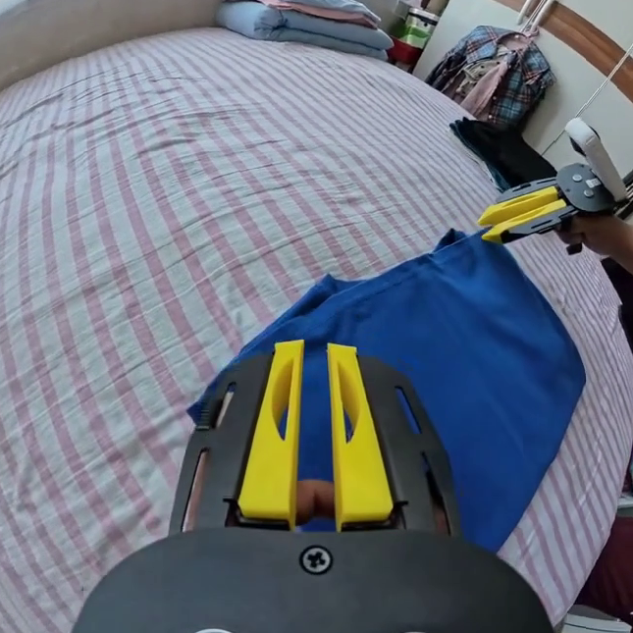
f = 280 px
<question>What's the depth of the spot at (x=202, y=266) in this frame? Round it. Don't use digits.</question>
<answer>twenty-eight centimetres</answer>
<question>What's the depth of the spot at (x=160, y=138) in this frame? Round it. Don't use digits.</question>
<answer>thirty-four centimetres</answer>
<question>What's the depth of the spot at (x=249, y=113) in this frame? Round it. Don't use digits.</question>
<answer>forty-three centimetres</answer>
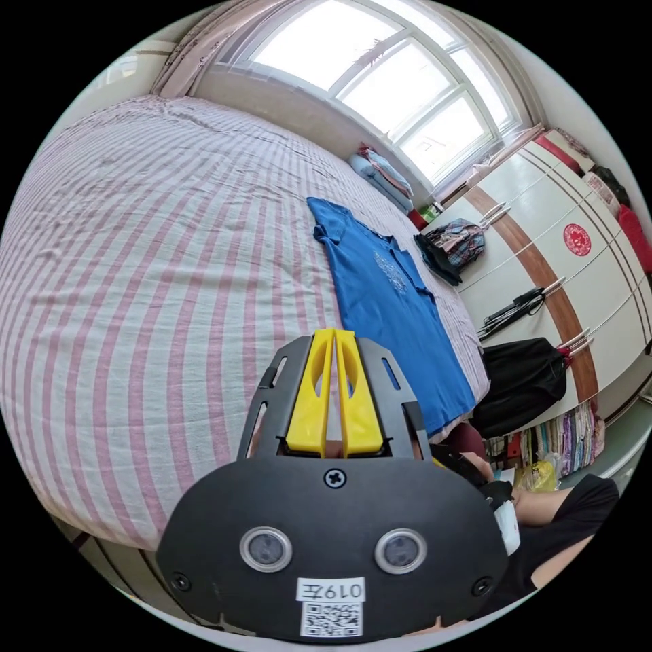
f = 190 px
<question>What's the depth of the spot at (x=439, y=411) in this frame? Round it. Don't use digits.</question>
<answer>forty-three centimetres</answer>
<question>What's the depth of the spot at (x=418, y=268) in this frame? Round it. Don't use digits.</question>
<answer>ninety-nine centimetres</answer>
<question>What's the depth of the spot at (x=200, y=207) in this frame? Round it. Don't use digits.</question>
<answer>twenty-nine centimetres</answer>
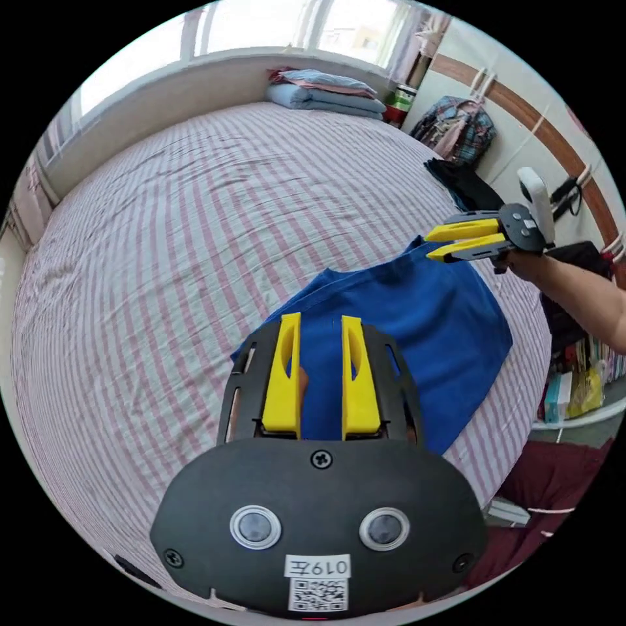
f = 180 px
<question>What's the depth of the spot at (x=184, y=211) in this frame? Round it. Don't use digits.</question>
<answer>thirty centimetres</answer>
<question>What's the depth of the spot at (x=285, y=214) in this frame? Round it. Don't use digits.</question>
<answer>thirty-three centimetres</answer>
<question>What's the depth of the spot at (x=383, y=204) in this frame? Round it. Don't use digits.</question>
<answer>thirty-nine centimetres</answer>
